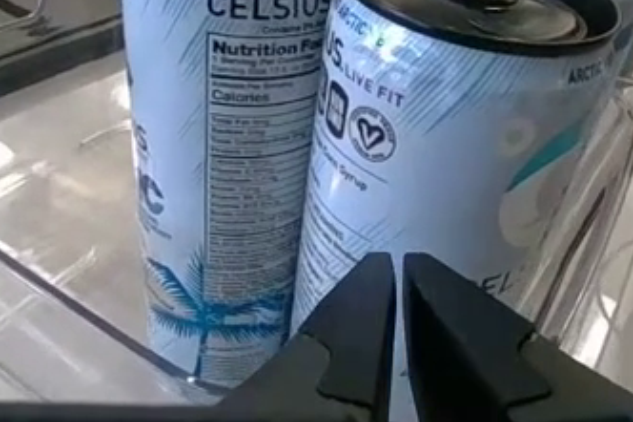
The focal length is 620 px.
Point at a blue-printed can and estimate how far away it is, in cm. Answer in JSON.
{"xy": [450, 153], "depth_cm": 10.8}
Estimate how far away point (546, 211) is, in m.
0.125
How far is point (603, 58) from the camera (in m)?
0.109
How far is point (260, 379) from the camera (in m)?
0.063
